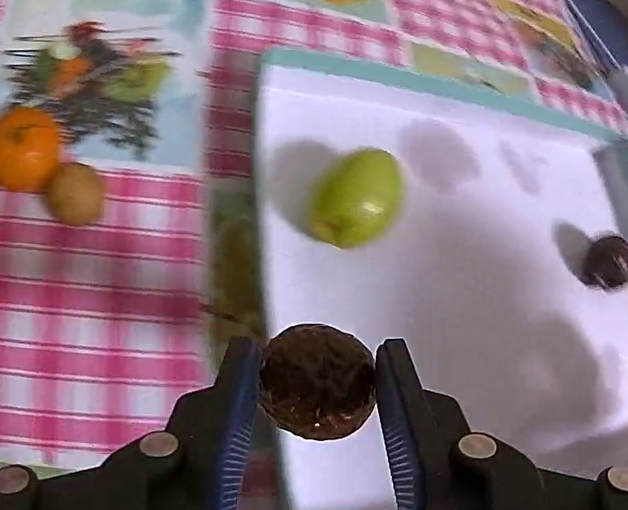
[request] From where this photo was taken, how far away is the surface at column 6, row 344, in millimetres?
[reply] That's 167 millimetres.
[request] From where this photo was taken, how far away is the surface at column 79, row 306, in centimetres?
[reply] Close to 18.4 centimetres.
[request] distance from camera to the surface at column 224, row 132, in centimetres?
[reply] The depth is 23.8 centimetres.
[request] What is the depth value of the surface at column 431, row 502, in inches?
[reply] Approximately 2.7 inches.
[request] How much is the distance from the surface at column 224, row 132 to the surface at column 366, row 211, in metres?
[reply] Estimated: 0.084 metres.
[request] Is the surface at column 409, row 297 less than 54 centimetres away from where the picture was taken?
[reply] yes
